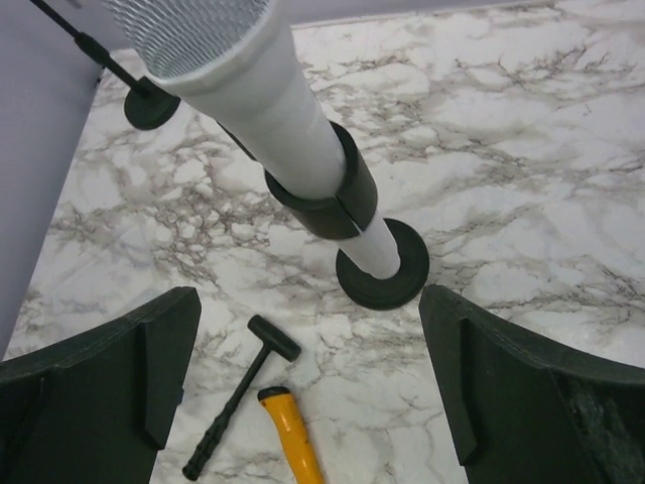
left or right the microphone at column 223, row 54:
left
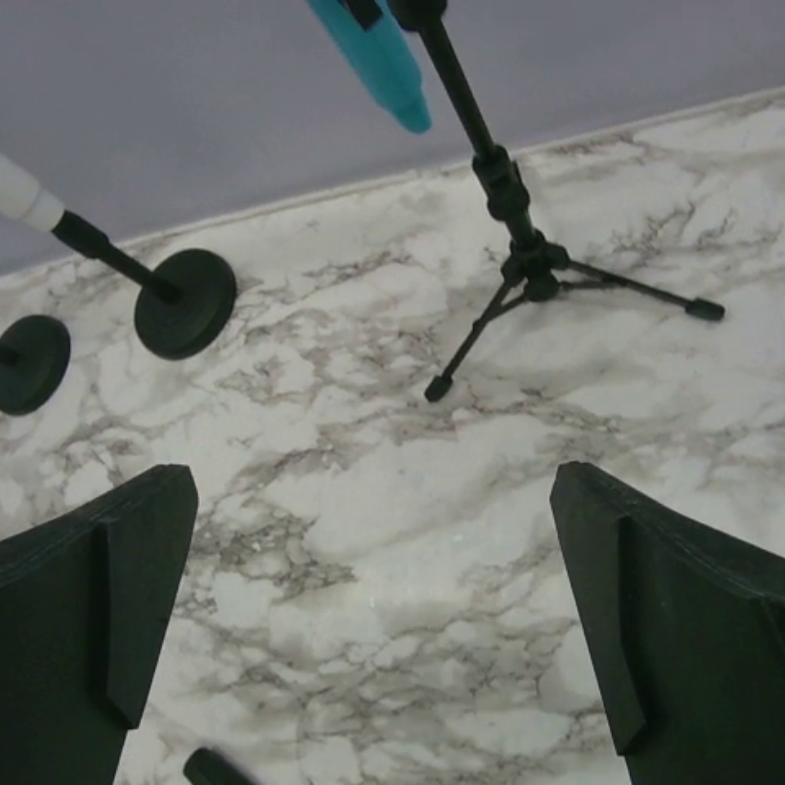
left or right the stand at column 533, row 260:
right
